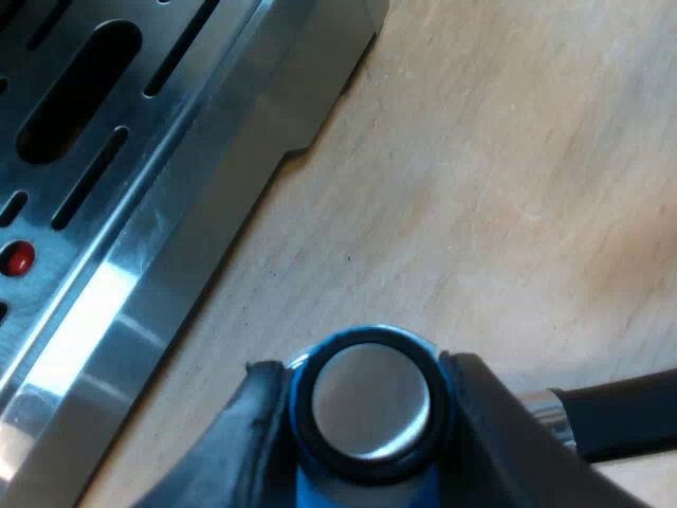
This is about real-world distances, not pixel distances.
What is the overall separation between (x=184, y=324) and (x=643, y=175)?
0.161m

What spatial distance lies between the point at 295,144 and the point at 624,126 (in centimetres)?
11.4

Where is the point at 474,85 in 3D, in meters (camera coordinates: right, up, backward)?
(0.046, 0.067, -0.233)

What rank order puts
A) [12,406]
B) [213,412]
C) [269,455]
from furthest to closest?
[213,412], [12,406], [269,455]

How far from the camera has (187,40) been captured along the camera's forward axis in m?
0.181

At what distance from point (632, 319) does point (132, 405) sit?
158mm

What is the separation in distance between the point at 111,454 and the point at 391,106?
0.150 meters

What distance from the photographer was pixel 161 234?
0.178 meters

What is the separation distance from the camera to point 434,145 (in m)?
0.226

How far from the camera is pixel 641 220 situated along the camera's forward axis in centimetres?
21.2

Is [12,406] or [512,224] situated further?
[512,224]

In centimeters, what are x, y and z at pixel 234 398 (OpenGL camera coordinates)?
(-1.8, -2.0, -10.2)

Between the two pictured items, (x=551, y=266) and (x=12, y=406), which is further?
(x=551, y=266)

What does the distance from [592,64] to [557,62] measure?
0.012 metres

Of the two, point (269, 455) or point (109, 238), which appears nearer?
point (269, 455)

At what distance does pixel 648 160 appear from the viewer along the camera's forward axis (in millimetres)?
218

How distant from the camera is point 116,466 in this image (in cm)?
19.8

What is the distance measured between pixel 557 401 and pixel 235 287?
108mm

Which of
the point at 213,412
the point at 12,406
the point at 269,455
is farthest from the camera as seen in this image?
the point at 213,412

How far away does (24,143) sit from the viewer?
17.7 centimetres

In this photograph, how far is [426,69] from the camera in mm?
237

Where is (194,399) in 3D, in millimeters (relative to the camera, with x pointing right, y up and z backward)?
(-48, -41, -204)

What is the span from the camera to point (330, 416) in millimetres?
97
